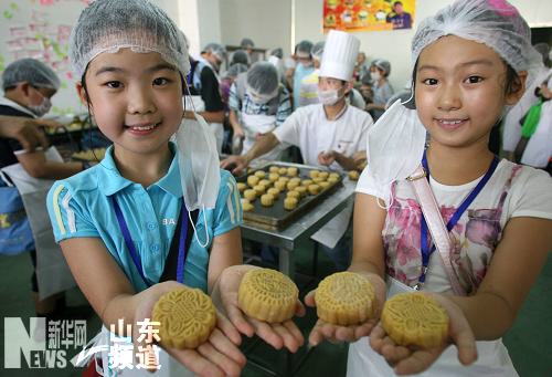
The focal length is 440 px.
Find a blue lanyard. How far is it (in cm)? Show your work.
Pixel: (453, 219)
Edge pixels: (416, 286), (495, 156)
Size in the image = √((495 - 416)² + (286 - 156)²) = 152 px
Real size ≈ 21.0 cm
Distance from the camera = focal length · real size / size in the image = 440 · 21.0 / 152 = 60.8 cm
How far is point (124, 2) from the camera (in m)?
0.568
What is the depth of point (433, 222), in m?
0.596
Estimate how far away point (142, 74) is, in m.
0.550
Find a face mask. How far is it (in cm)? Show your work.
Pixel: (198, 167)
Edge pixels: (194, 112), (204, 245)
Size in the image = √((204 - 194)² + (245 - 112)²) = 133 px
Real size ≈ 19.6 cm
Distance from the camera = focal length · real size / size in the image = 440 · 19.6 / 133 = 64.8 cm
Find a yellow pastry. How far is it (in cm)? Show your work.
Pixel: (415, 320)
Edge pixels: (383, 309), (447, 332)
Size in the image = √((447 - 383)² + (332 - 309)²) = 68 px
Real size ≈ 7.4 cm
Distance from the camera = focal length · real size / size in the image = 440 · 7.4 / 68 = 47.9 cm
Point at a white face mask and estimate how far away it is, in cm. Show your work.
Pixel: (394, 147)
Edge pixels: (388, 207), (405, 107)
Size in the image = √((405 - 388)² + (207 - 107)²) = 101 px
Real size ≈ 15.1 cm
Distance from the camera = focal length · real size / size in the image = 440 · 15.1 / 101 = 65.8 cm
